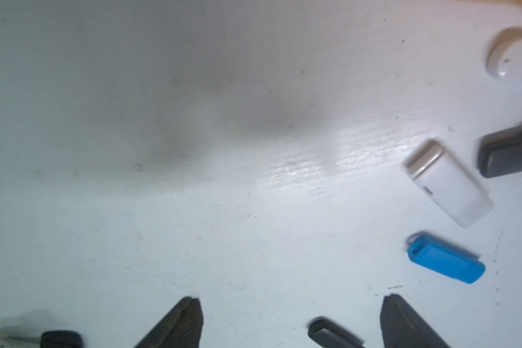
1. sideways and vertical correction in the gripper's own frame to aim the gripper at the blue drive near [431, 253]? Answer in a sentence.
The in-plane displacement from the gripper axis to the blue drive near [431, 253] amounts to 8.1 centimetres right and 2.4 centimetres down.
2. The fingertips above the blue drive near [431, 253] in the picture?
No.
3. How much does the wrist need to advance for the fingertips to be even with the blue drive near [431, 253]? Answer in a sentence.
Counting only the direction the gripper points, the blue drive near [431, 253] is ahead of the jaw tips by 5.0 centimetres.
